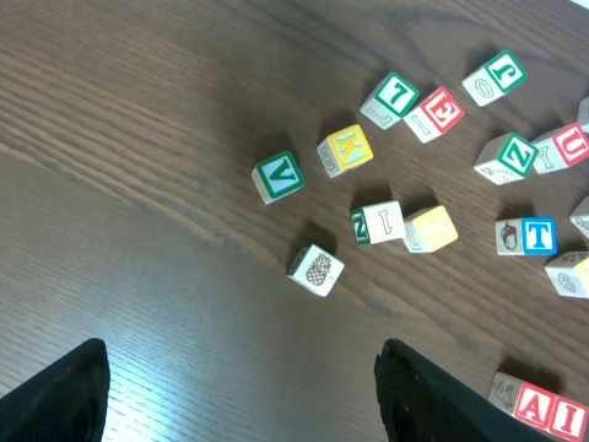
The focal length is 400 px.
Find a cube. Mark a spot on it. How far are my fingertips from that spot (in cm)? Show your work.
Where the fingertips would meet: at (236, 362), depth: about 9.5 cm
Cube: at (385, 108), depth: about 32.5 cm
Ahead = object depth - fingertip depth = 32.5 - 9.5 = 23.0 cm
Right of the fingertips: about 12.0 cm
Down from the fingertips: about -12.6 cm
Straight-line distance = sqrt(ahead^2 + right^2 + down^2) = sqrt(23.0^2 + 12.0^2 + (-12.6)^2) = 28.8 cm
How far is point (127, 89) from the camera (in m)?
0.334
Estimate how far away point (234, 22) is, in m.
0.349
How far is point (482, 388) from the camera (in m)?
0.339
